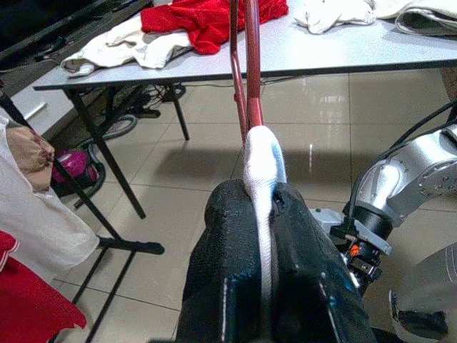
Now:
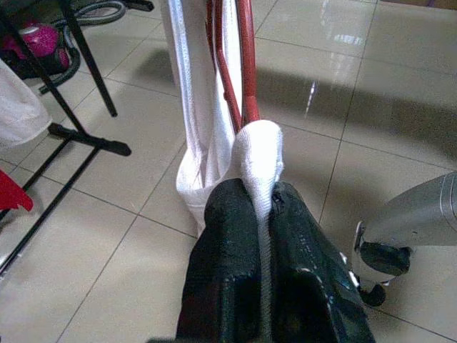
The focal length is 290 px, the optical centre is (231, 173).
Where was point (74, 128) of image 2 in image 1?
[110, 235]
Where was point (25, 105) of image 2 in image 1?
[78, 234]
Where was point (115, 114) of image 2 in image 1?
[144, 216]
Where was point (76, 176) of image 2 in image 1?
[118, 283]
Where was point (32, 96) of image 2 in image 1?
[83, 225]
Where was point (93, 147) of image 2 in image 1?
[129, 251]
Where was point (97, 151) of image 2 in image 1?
[133, 255]
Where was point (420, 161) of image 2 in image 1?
[428, 210]
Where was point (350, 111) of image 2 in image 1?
[352, 174]
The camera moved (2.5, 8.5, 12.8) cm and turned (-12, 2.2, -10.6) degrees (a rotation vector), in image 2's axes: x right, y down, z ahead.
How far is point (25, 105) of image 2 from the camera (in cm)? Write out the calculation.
Same point in image 1: (78, 234)
Lens distortion: small
Corrected for the turn = (78, 234) rotated by (12, -2.2, 10.6) degrees = (62, 143)
Disparity in y = 143 − 105 = 38 px
Pixels from centre = 143 − 173 = -30 px
Depth = (focal length × move down − pixels from centre × move ahead) / disparity = (290 × 8.5 − (-30) × 12.8) / 38 = (2465 − (-384)) / 38 = 2849 / 38 = 75.0 cm
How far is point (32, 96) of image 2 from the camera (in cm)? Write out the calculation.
Same point in image 1: (83, 225)
Lens distortion: small
Corrected for the turn = (83, 225) rotated by (12, -2.2, 10.6) degrees = (68, 135)
Disparity in y = 135 − 96 = 39 px
Pixels from centre = 135 − 173 = -38 px
Depth = (focal length × move down − pixels from centre × move ahead) / disparity = (290 × 8.5 − (-38) × 12.8) / 39 = (2465 − (-486.4)) / 39 = 2951.4 / 39 = 75.7 cm
